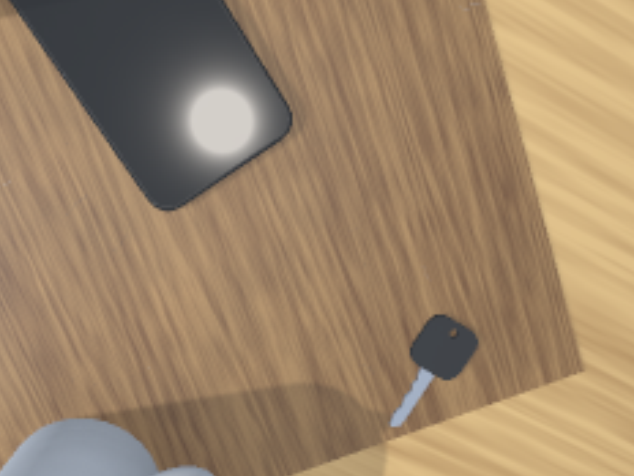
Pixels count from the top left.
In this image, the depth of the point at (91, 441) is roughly 278 mm.
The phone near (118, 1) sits 273 mm from the camera.
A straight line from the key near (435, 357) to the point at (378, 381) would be 29 mm long.
